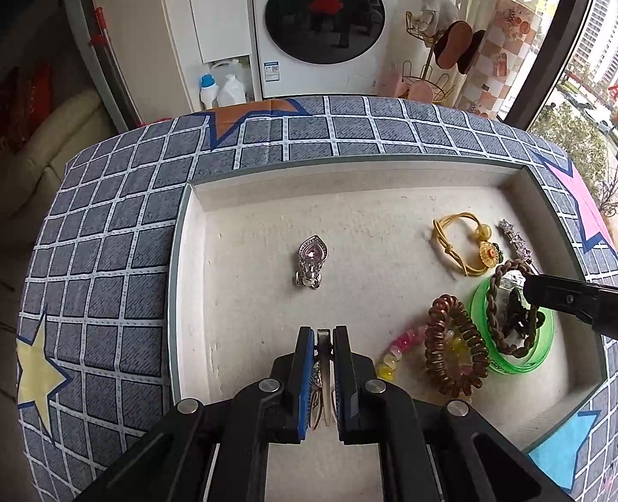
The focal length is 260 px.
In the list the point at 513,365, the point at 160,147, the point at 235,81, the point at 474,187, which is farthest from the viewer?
the point at 235,81

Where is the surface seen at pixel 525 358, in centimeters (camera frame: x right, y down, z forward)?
(15.0, 7.2, 12.6)

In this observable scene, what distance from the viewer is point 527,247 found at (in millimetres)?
171

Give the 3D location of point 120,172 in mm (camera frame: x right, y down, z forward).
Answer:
(-205, -88, 225)

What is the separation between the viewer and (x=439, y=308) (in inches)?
5.14

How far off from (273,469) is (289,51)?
1298mm

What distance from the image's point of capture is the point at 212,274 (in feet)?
0.541

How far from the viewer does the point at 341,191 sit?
0.192 metres

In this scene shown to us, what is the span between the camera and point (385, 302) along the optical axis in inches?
6.03

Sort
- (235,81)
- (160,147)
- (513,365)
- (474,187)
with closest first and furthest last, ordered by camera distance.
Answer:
(513,365), (474,187), (160,147), (235,81)

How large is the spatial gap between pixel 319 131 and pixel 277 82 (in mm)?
1116

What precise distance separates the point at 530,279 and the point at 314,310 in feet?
0.455

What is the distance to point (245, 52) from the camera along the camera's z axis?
0.931 m

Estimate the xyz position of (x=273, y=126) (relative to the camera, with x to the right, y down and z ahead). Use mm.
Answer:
(-36, -121, 235)

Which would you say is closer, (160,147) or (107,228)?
(107,228)

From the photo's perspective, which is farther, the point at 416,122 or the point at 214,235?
the point at 416,122

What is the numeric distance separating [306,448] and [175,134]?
0.300m

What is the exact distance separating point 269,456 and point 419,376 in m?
0.098

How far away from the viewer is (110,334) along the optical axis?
147 mm

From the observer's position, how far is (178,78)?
0.732 metres

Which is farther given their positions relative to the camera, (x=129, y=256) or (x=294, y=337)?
(x=129, y=256)

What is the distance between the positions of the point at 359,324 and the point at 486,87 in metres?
0.980

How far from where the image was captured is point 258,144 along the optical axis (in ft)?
0.738
